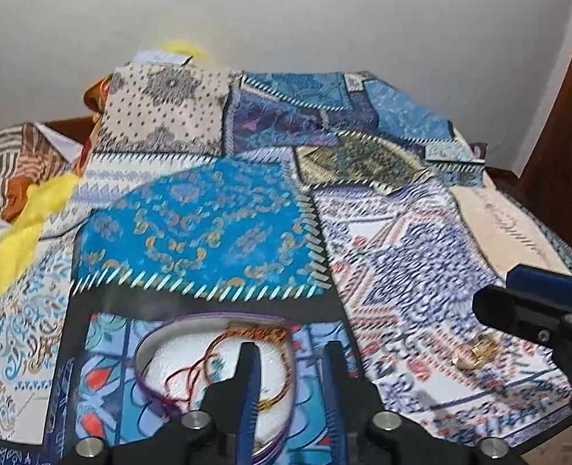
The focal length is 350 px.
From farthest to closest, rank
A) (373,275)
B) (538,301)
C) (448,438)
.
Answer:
(373,275) > (448,438) > (538,301)

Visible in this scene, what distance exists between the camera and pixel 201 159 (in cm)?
54.3

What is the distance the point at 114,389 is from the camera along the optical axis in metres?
0.193

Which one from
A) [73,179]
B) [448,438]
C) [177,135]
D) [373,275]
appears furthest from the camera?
[177,135]

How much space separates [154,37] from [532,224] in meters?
1.417

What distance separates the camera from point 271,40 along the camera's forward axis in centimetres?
132.9

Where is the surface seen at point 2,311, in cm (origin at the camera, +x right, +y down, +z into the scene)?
(-24.6, 6.0, 22.6)

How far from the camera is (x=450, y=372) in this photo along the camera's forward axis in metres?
0.198

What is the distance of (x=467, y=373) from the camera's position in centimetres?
19.7

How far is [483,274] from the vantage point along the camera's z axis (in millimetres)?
284

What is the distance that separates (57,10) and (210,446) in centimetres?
161.2

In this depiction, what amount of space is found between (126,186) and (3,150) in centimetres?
59.1

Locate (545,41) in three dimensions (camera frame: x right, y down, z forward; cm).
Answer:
(148.6, -116.1, 141.5)

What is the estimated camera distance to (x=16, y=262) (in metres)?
0.322

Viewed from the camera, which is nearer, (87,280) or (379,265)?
(87,280)

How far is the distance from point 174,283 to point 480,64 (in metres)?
1.917

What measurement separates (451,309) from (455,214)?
14.6cm

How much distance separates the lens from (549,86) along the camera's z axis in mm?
1617

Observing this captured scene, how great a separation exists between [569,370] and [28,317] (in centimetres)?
34.1

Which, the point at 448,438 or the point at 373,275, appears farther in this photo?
the point at 373,275

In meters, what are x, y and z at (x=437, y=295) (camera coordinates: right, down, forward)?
(0.112, 0.045, 0.242)

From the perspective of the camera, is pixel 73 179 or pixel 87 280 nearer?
pixel 87 280

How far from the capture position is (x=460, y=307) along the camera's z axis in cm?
23.9
